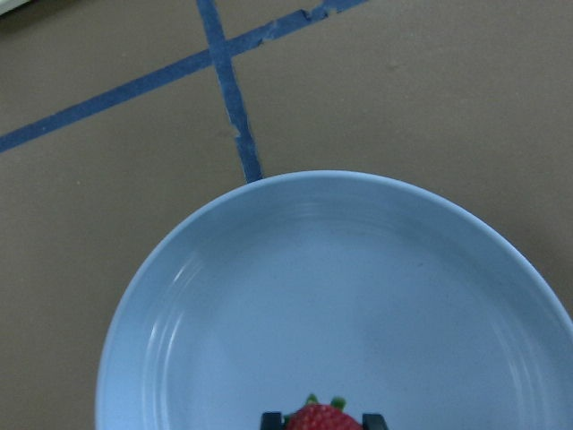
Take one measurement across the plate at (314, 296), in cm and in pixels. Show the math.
Physical span: about 18.2 cm
Opposite edges: (121, 300), (559, 300)
Apparent span = 559 - 121 = 438 px
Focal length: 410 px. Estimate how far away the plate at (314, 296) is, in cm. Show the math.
Depth = focal length * physical span / apparent span = 410 * 18.2 / 438 = 17.0 cm
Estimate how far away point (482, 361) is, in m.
0.171
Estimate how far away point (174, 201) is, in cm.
21.6
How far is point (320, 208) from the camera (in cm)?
18.3
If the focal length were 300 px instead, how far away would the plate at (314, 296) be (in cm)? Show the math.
Depth = focal length * physical span / apparent span = 300 * 18.2 / 438 = 12.5 cm
